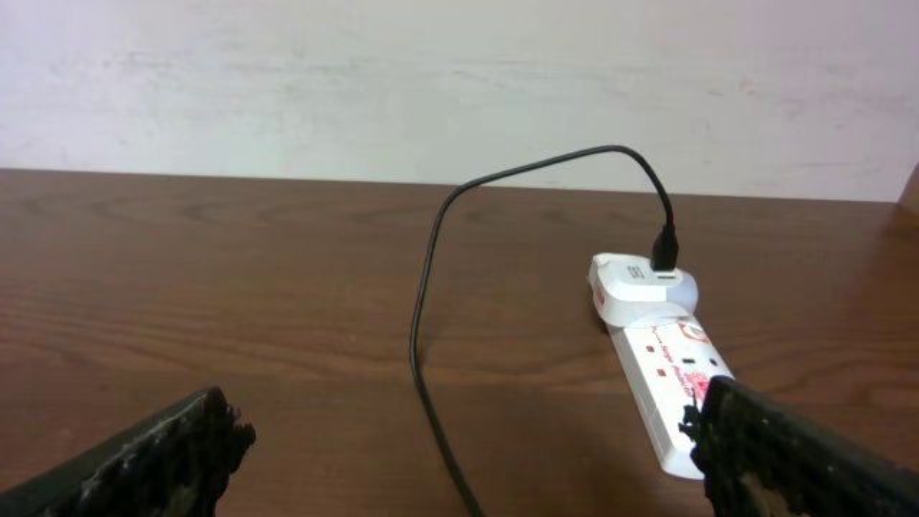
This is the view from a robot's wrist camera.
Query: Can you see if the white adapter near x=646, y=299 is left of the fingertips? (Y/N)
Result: N.
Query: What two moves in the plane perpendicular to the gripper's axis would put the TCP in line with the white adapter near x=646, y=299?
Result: Right: 0.134 m, then down: 0.093 m.
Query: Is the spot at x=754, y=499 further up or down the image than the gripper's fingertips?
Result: Down.
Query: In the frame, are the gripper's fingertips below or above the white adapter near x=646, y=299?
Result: Below.
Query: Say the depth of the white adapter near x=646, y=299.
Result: 0.328 m.
